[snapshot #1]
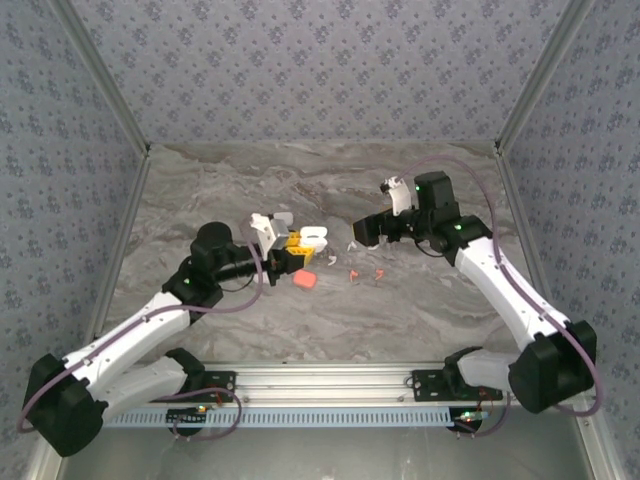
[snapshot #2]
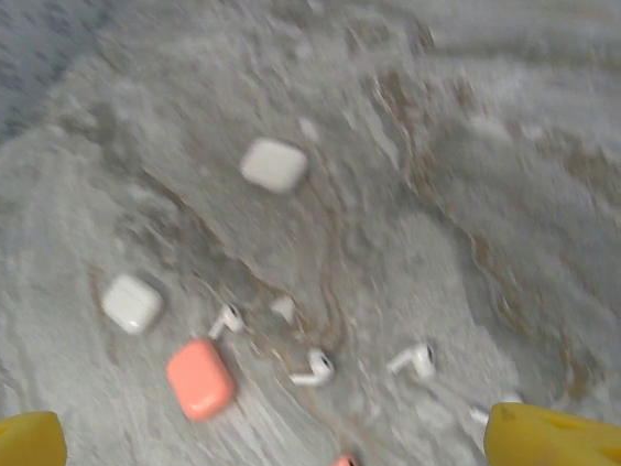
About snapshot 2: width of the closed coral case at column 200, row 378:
4 cm
